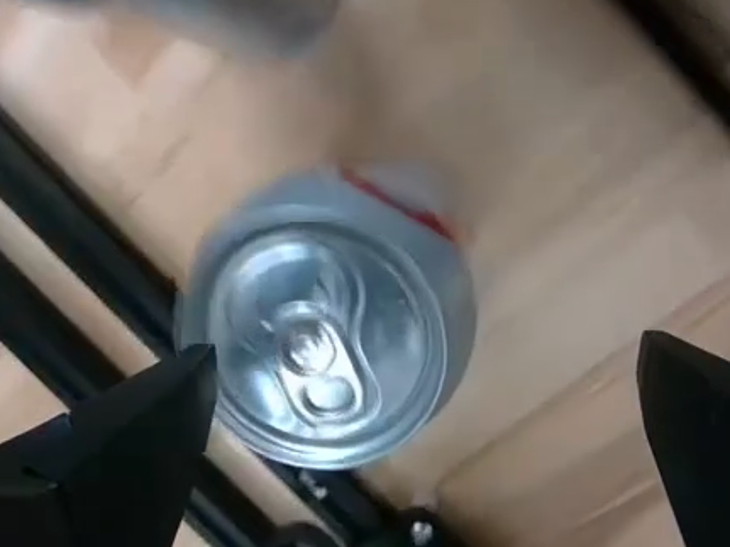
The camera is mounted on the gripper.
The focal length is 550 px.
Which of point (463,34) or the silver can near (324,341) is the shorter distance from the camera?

The silver can near (324,341).

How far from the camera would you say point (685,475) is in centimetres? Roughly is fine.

9cm.

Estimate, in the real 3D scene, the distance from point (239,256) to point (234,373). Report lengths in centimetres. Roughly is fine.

3cm.

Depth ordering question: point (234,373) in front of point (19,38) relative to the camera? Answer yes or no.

Yes.

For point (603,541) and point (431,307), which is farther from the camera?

Point (603,541).

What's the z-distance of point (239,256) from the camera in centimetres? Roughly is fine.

14cm.

